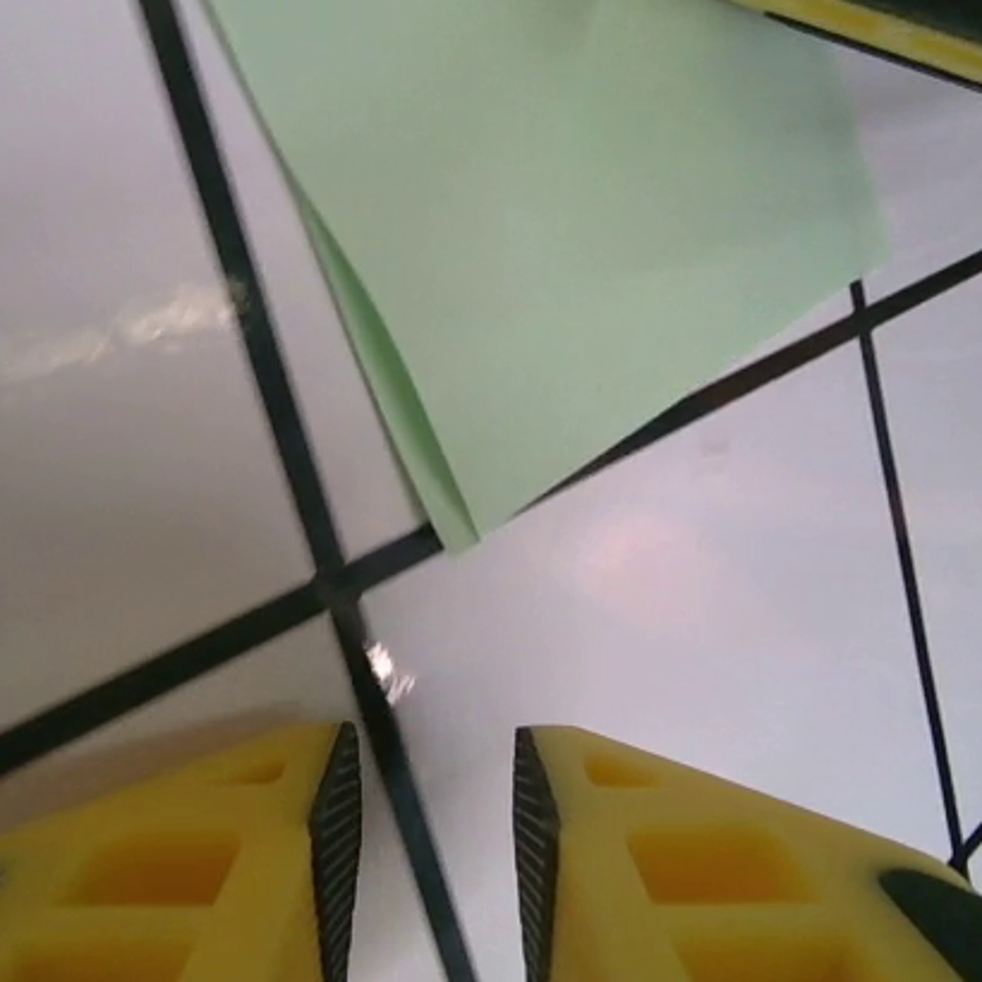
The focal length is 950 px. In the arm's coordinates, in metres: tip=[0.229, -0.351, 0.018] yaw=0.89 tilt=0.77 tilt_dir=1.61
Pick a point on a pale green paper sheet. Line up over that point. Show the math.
Pale green paper sheet: at (580, 178)
Where the gripper would land: (387, 742)
Error right in the picture ≈ 0.027 m
Error up in the picture ≈ 0.064 m
Picture right, in the arm's axes = (cos(yaw), sin(yaw)) = (cos(0.89), sin(0.89)) = (0.629, 0.777)
Picture up, in the arm's axes = (-sin(yaw), cos(yaw)) = (-0.777, 0.629)
Move = error right × picture right + error up × picture up = 0.027 × (0.629, 0.777) + 0.064 × (-0.777, 0.629) = (-0.033, 0.061) m
Goal = tip + move = (0.229, -0.351) + (-0.033, 0.061) = (0.196, -0.290) m
Distance to move = √((-0.033)² + 0.061²) = 0.069 m
Lined up already (within 0.02 m)? 0.069 ≥ 0.02, so no
